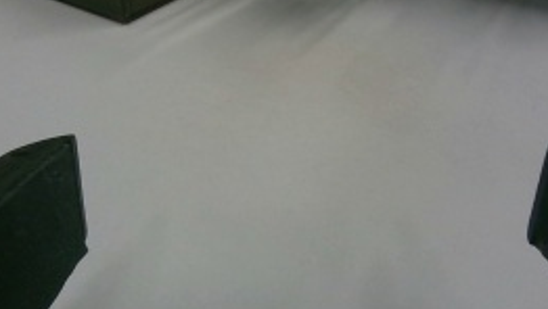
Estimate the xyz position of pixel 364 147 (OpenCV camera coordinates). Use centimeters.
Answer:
(4.7, -0.4, 23.5)

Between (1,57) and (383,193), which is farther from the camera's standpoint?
(1,57)

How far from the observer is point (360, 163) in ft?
0.738

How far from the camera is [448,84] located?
0.941 feet

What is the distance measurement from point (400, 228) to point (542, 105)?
14.8 centimetres

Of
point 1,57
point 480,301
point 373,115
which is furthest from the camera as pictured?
point 1,57

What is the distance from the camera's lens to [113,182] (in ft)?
0.672

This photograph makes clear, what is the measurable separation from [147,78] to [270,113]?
81 millimetres

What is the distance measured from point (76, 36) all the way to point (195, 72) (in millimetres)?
95

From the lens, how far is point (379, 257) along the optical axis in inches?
7.22

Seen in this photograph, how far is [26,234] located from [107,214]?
12.4 cm

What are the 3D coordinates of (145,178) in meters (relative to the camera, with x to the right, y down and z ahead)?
(-0.059, 0.011, 0.208)

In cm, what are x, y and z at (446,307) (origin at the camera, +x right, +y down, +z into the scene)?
(6.3, 5.6, 16.8)

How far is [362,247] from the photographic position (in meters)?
0.186

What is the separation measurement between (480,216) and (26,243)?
18.6 cm

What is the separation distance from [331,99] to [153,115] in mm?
102

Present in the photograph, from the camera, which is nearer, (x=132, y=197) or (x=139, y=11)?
(x=132, y=197)

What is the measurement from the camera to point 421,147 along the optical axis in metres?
0.238

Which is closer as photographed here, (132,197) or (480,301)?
(480,301)

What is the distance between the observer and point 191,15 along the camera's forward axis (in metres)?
0.340

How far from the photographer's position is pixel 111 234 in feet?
0.601

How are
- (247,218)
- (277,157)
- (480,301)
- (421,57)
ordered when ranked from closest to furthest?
(480,301)
(247,218)
(277,157)
(421,57)

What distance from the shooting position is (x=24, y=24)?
0.316 m
